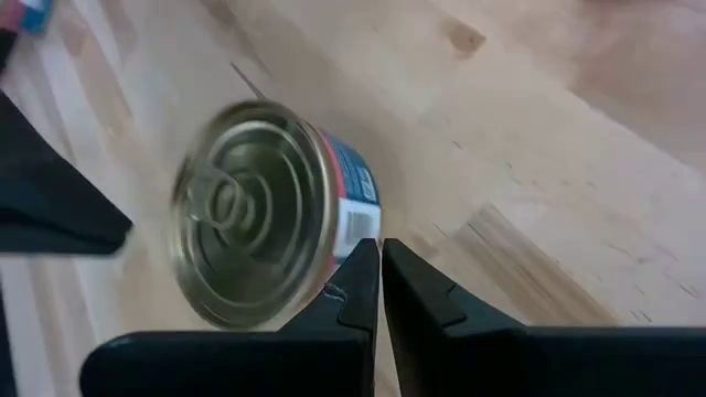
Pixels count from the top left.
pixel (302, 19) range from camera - 19 centimetres
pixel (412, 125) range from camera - 15 centimetres
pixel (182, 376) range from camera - 3 centimetres
